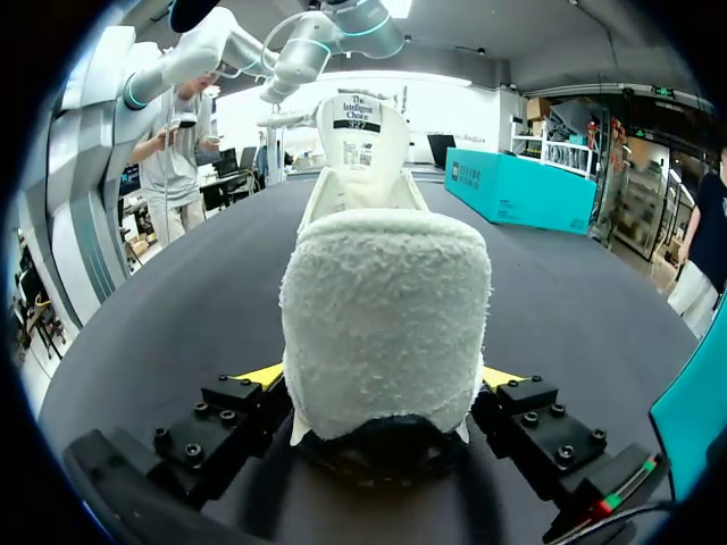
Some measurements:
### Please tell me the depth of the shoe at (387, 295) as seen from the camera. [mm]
52 millimeters

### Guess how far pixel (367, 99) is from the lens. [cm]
12.9 centimeters

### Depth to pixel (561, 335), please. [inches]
6.6 inches

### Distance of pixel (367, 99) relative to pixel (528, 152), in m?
4.970 meters

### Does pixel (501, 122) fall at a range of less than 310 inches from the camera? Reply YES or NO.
YES

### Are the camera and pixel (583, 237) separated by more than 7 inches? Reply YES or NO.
YES

